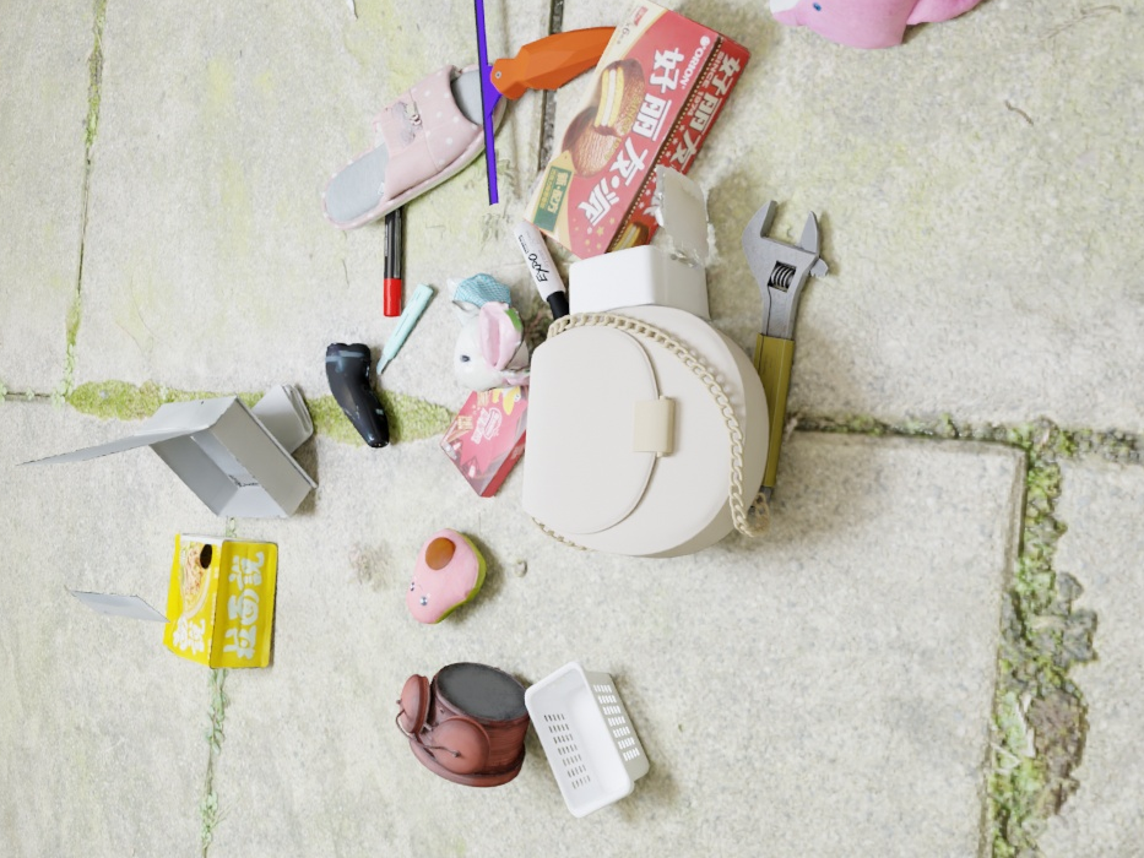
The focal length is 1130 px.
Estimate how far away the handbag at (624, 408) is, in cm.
96.9
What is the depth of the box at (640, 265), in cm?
101.4
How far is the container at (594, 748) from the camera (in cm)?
106.0
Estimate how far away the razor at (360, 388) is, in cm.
131.2
